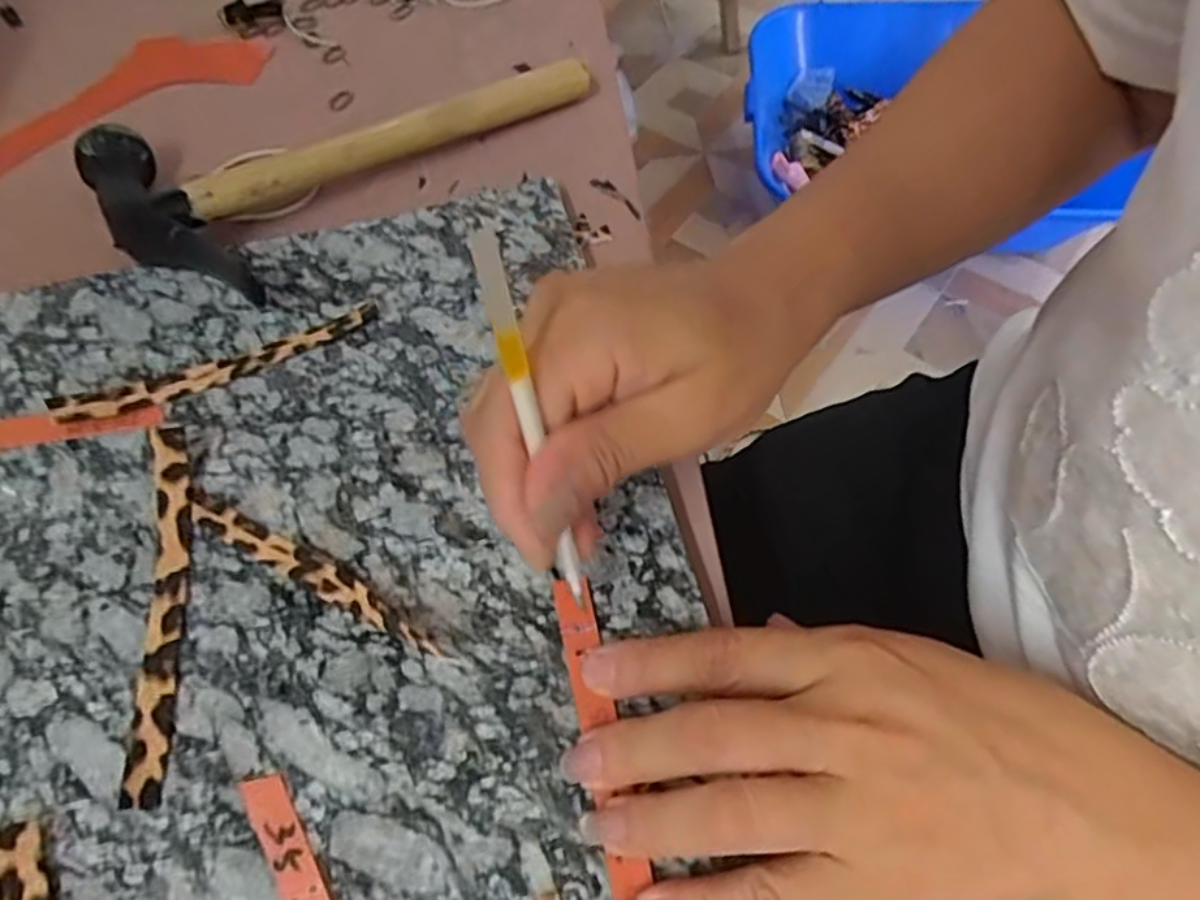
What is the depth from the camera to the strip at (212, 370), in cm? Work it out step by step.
Edges: (52, 418), (374, 320)
Real span across the line of sight ≈ 13.6 cm
Span in pixels = √((374 - 52)² + (418 - 320)²) = 337 px
Focal length ≈ 760 px
Depth = focal length · real span / span in pixels = 760 · 13.6 / 337 = 30.7 cm
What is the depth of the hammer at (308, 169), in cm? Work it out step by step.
Edges: (75, 162), (590, 91)
Real span across the line of sight ≈ 25.5 cm
Span in pixels = √((590 - 75)² + (162 - 91)²) = 520 px
Depth = focal length · real span / span in pixels = 760 · 25.5 / 520 = 37.3 cm
